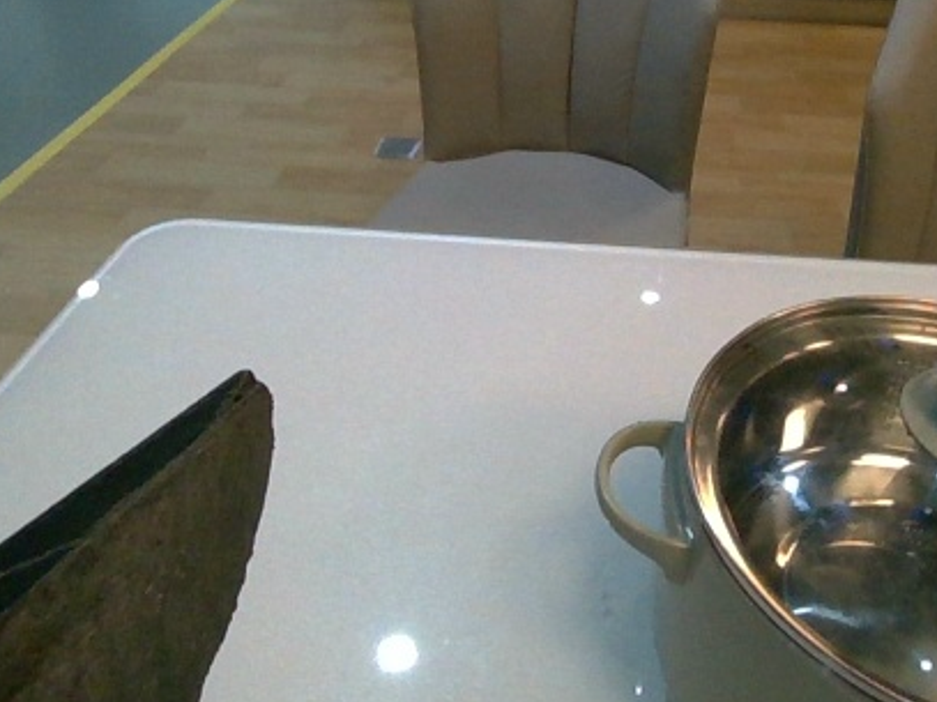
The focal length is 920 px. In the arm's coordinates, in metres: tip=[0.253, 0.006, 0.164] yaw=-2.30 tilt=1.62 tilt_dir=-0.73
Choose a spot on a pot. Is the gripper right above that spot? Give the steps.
Pot: pixel (795, 622)
Spot straight below the gripper: below the image
Offset right in the image ≈ 0.079 m
Offset up in the image ≈ 0.143 m
Image right, in the arm's axes = (cos(yaw), sin(yaw)) = (cos(-2.30), sin(-2.30)) = (-0.666, -0.746)
Image up, in the arm's axes = (-sin(yaw), cos(yaw)) = (0.746, -0.666)
Move = offset right * image right + offset up * image up = 0.079 * (-0.666, -0.746) + 0.143 * (0.746, -0.666) = (0.054, -0.154) m
New position = tip + move = (0.253, 0.006) + (0.054, -0.154) = (0.307, -0.148) m
Length of the move = sqrt(0.054^2 + (-0.154)^2) = 0.163 m
Lined up (within 0.02 m)? 0.163 >= 0.02, so no
